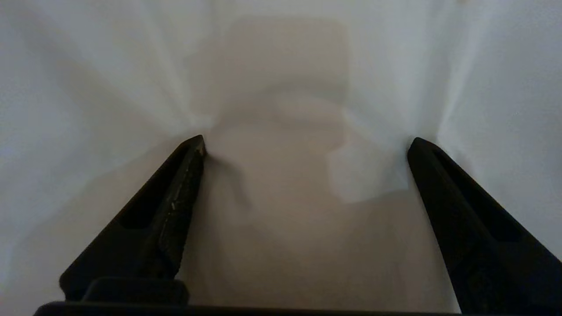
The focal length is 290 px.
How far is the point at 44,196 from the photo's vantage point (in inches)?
5.53

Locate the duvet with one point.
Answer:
[281, 79]
